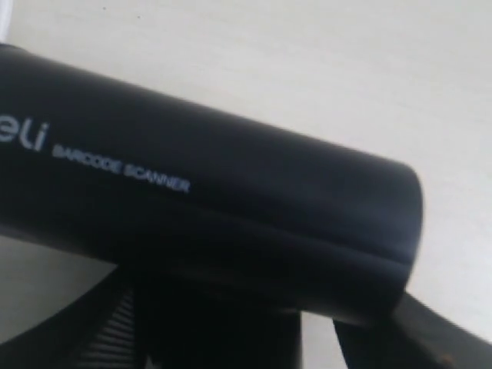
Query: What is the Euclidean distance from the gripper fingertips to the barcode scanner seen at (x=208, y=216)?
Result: 2.4in
